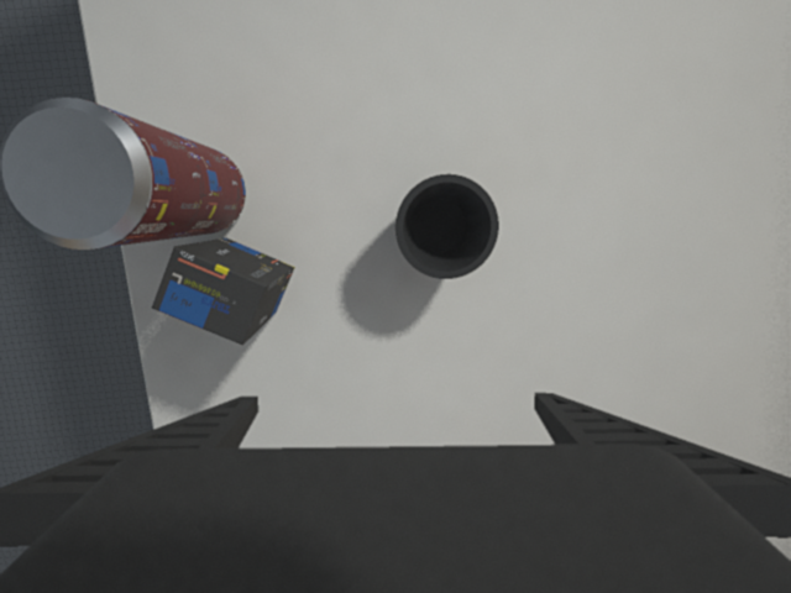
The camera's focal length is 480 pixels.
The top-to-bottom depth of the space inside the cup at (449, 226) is 0.044 metres.
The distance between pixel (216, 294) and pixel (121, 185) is 0.073 metres.
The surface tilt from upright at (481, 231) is 7 deg.
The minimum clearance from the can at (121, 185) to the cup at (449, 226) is 0.092 metres.
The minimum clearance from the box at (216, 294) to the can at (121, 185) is 0.004 metres.
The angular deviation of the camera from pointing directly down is 10 deg.
